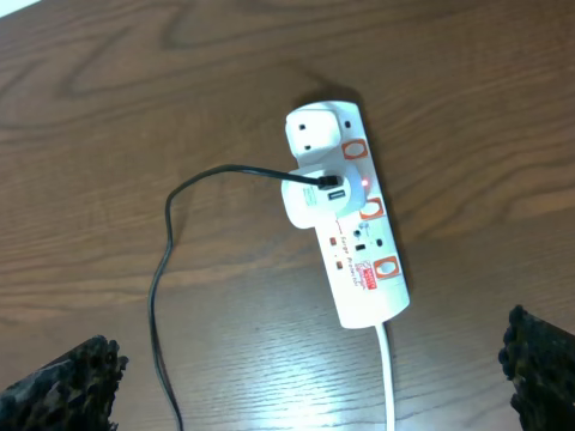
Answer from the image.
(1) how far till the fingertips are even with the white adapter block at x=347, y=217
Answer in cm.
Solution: 24.4 cm
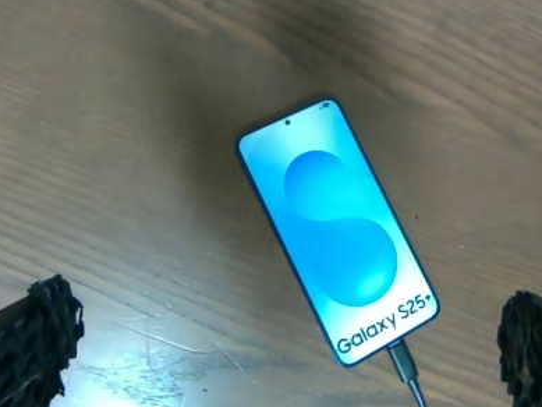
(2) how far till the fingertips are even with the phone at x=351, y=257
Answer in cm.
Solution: 15.6 cm
